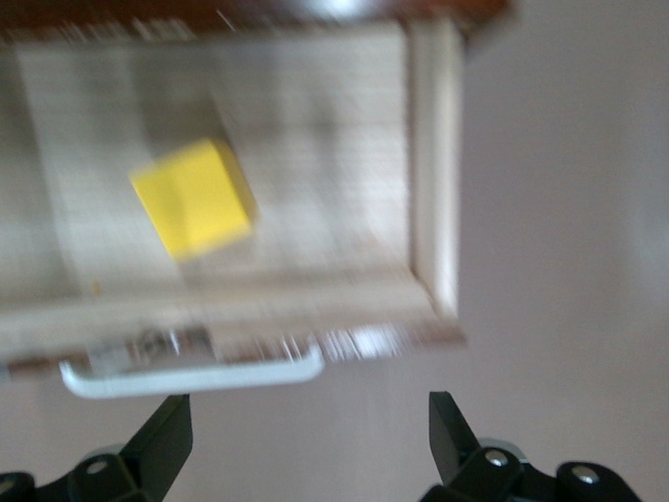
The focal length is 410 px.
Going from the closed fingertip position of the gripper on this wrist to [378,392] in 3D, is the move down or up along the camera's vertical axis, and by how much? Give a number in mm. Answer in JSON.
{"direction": "down", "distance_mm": 88}

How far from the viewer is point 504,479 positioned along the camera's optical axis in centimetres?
9.5

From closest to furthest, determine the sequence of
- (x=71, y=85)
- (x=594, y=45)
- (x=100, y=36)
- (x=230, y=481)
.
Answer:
(x=100, y=36) → (x=71, y=85) → (x=594, y=45) → (x=230, y=481)

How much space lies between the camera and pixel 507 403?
1.447 feet

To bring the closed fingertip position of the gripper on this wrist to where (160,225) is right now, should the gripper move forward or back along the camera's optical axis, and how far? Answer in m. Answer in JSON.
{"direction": "forward", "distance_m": 0.063}

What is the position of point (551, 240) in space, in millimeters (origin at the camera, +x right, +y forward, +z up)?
(219, 411, 13)

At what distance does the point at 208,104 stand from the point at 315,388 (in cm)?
29.2

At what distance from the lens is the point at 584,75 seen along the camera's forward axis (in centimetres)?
37.8

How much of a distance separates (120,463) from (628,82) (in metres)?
0.487

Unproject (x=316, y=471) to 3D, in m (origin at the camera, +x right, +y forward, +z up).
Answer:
(-0.023, 0.437, -0.237)

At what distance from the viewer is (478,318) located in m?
0.421

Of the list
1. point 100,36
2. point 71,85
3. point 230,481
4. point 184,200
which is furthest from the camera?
point 230,481

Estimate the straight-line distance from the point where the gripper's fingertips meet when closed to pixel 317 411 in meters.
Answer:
0.282

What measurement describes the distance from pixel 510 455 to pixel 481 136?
33.7 centimetres

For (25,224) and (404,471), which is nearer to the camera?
(25,224)

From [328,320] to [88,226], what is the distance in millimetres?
176

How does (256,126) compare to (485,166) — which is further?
(485,166)

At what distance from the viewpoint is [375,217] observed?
284 millimetres

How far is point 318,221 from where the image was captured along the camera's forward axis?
282 millimetres

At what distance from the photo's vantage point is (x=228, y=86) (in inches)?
10.20

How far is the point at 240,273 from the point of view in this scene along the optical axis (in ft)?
0.937

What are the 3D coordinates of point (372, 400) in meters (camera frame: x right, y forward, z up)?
(0.038, 0.428, -0.156)

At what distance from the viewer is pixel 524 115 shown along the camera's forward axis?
0.382 m

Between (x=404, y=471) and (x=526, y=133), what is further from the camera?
(x=404, y=471)

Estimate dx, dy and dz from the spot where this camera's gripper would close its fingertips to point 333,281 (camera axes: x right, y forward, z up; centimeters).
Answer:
(0.9, 11.5, 4.0)

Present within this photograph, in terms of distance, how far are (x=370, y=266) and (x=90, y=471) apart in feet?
0.702

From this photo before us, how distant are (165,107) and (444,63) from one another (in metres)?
0.174
